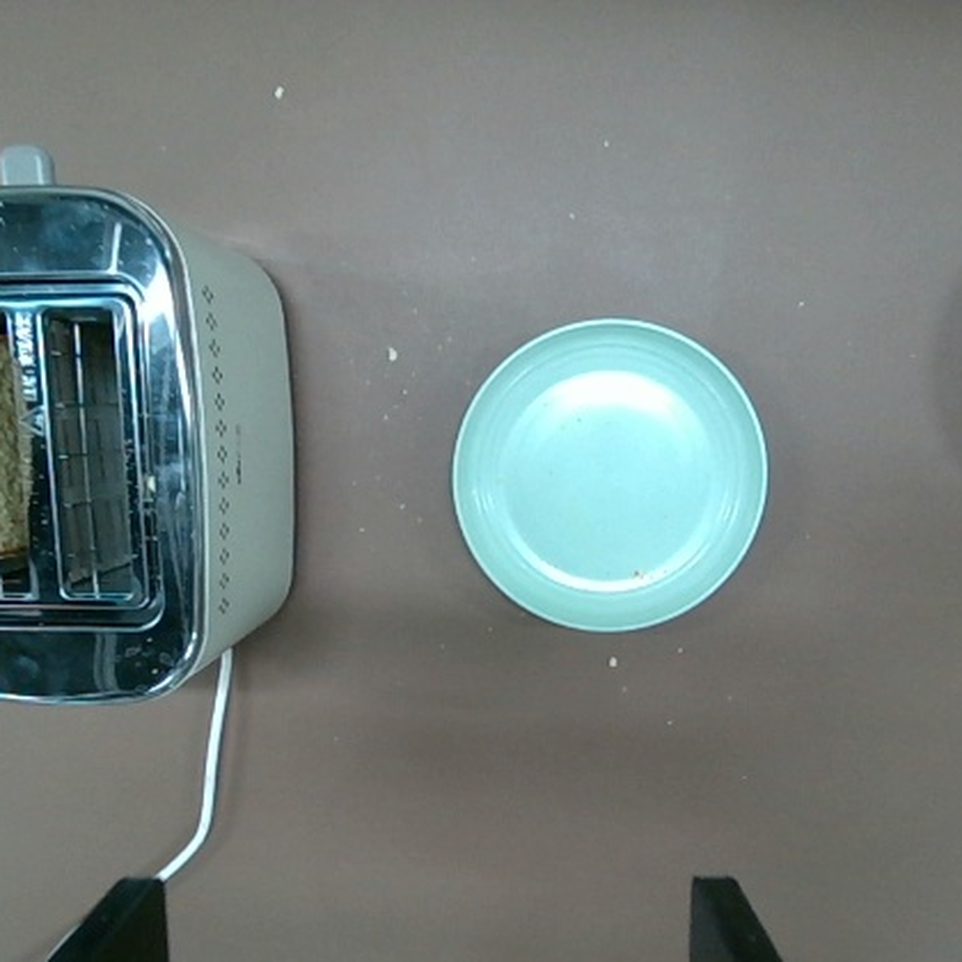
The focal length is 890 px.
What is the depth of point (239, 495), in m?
0.481
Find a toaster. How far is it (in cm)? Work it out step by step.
Pixel: (143, 326)
Edges: (67, 185), (119, 700)
Span in pixels = sqrt((119 - 67)^2 + (700 - 185)^2) = 518 px
Real span: about 24.4 cm
Distance from the camera = focal length * real span / span in pixels = 890 * 24.4 / 518 = 41.9 cm
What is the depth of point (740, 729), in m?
0.612
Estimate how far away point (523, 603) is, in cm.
58.5
